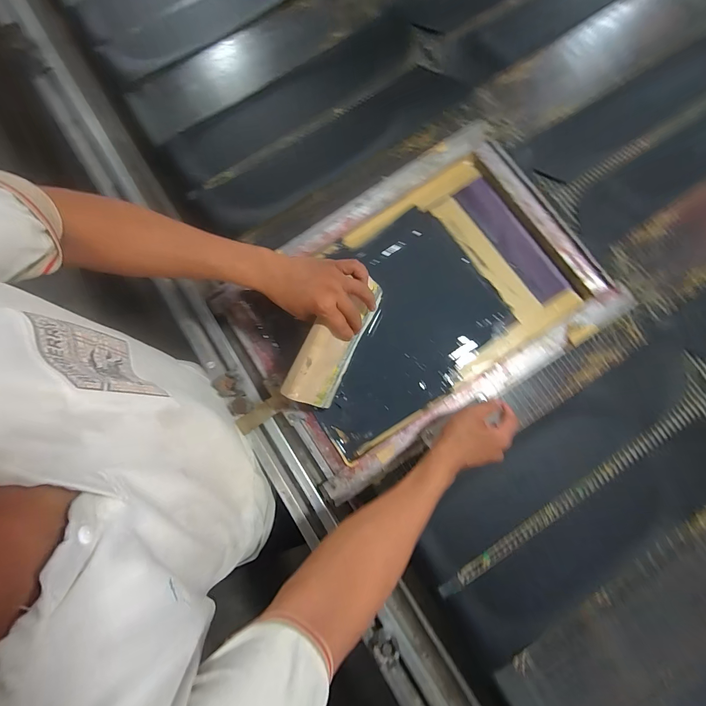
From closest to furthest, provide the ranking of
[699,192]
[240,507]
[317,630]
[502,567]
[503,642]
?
[317,630] < [240,507] < [503,642] < [502,567] < [699,192]

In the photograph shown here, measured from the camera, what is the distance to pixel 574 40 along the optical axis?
684 millimetres

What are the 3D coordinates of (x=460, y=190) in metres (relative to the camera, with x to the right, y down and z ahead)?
(0.191, -0.290, 0.605)

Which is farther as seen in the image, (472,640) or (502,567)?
(502,567)

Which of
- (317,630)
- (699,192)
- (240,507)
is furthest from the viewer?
(699,192)

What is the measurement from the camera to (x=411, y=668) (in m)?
0.465

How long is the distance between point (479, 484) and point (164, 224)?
54.4 centimetres

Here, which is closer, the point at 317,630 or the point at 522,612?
the point at 317,630

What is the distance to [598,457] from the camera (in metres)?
0.530

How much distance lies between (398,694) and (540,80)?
3.560 ft

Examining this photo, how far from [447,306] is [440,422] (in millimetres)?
199

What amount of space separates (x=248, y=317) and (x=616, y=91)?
2.756ft

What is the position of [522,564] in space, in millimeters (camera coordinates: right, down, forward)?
(277, 346, 552)

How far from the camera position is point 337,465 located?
1.719ft

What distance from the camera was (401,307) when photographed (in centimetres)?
58.9

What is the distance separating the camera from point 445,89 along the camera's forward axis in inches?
26.39

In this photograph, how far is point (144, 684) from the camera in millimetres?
178

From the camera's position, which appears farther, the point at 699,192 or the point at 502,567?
the point at 699,192

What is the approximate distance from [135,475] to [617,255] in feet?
2.525

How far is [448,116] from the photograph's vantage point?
665 mm

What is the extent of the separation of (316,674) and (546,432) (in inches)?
18.06

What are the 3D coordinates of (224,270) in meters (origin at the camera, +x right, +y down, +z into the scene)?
(-0.147, -0.095, 0.388)

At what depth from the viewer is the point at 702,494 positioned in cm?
55.0
